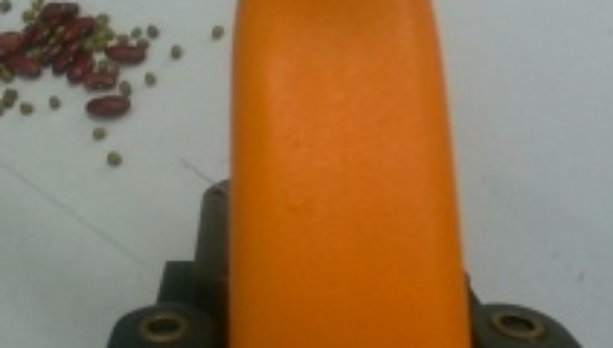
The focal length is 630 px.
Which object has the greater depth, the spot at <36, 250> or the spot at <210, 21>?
the spot at <210, 21>

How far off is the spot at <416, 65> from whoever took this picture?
about 7.8 centimeters

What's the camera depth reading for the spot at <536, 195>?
about 20.7 centimeters

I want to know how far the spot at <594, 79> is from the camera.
about 23.5 centimeters

